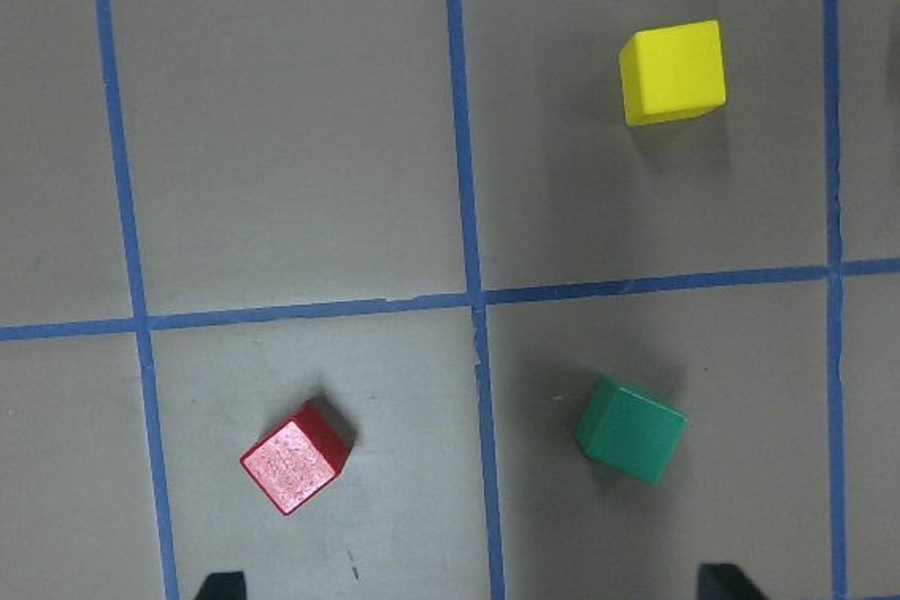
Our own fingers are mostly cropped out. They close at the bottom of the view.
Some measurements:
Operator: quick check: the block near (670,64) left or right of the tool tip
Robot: right
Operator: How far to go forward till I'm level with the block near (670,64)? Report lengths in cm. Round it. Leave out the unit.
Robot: 30
